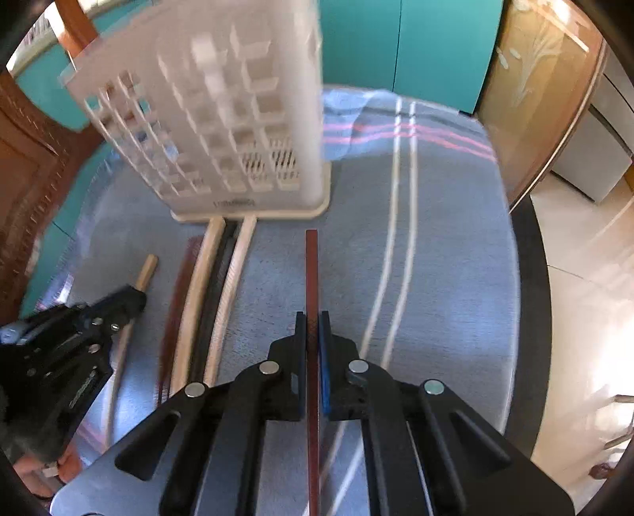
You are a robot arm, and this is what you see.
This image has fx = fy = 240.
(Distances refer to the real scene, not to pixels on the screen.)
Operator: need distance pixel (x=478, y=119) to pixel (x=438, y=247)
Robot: It's about 117.9 cm.
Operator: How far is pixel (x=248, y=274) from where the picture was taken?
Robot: 15.4 cm, roughly.
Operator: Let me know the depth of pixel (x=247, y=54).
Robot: About 6.6 cm.
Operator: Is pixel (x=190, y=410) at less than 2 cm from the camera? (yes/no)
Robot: no
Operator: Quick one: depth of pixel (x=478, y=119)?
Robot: Roughly 82.2 cm from the viewpoint.
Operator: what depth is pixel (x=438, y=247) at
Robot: Roughly 13.9 cm.
